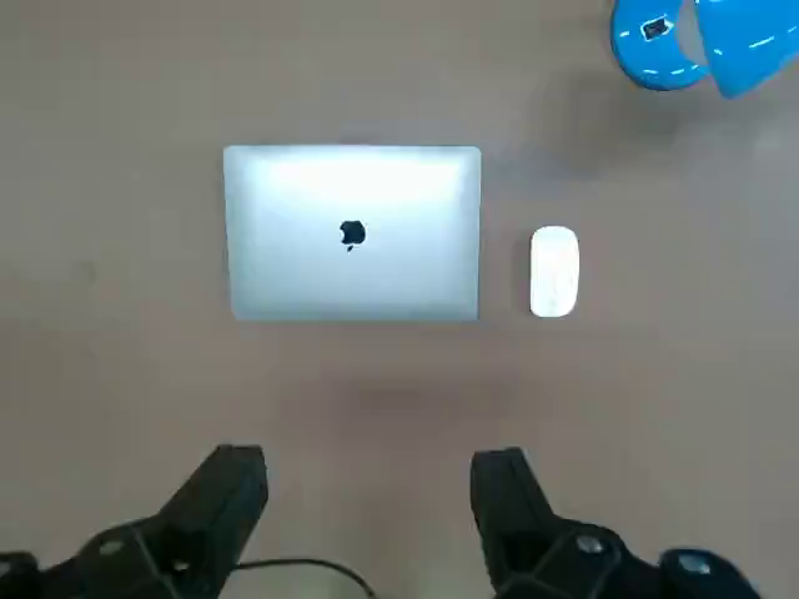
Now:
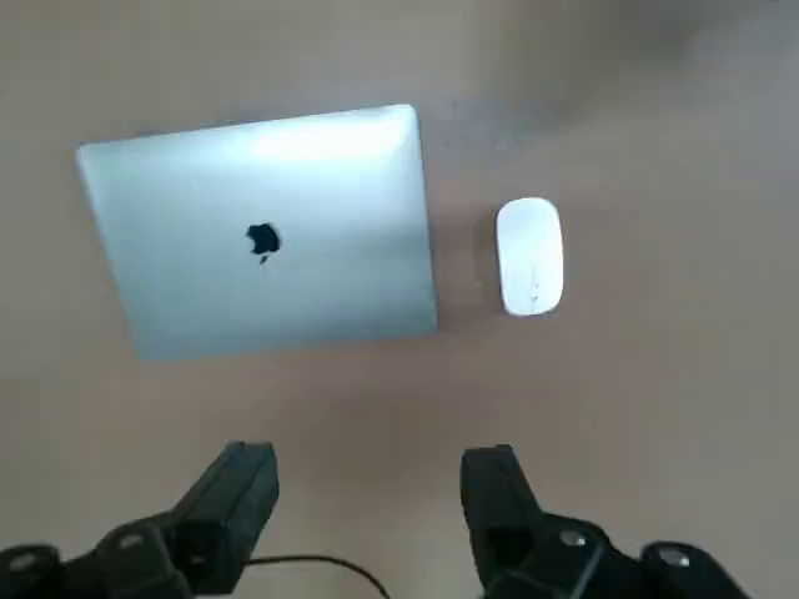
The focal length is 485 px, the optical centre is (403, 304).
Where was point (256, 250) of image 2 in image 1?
[345, 240]
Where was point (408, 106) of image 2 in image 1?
[476, 148]
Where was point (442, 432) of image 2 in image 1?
[468, 409]
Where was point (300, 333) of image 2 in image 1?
[367, 311]
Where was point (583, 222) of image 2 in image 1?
[595, 250]
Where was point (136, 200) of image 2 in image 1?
[260, 190]
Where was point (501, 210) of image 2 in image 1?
[535, 233]
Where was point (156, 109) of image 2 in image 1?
[289, 126]
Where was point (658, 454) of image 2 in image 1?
[640, 448]
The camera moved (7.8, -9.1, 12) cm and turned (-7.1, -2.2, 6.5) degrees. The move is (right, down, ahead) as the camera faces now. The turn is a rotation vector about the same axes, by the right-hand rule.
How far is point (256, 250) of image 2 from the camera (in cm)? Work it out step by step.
In image 1: (345, 240)
Lens distortion: small
Without the rotation = (345, 240) rotated by (7.1, 2.2, -6.5) degrees = (352, 184)
Parallax in x = 352 - 256 = 96 px
Pixels from centre = 352 - 403 = -51 px
Depth = (focal length * move right - pixels from centre * move ahead) / parallax = (485 * 7.8 - (-51) * 12) / 96 = (3783 - (-612)) / 96 = 4395 / 96 = 45.8 cm
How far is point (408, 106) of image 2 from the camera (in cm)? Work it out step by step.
In image 1: (476, 148)
Lens distortion: small
Without the rotation = (476, 148) rotated by (7.1, 2.2, -6.5) degrees = (477, 69)
Parallax in x = 477 - 408 = 69 px
Pixels from centre = 477 - 403 = 74 px
Depth = (focal length * move right - pixels from centre * move ahead) / parallax = (485 * 7.8 - 74 * 12) / 69 = (3783 - 888) / 69 = 2895 / 69 = 42.0 cm
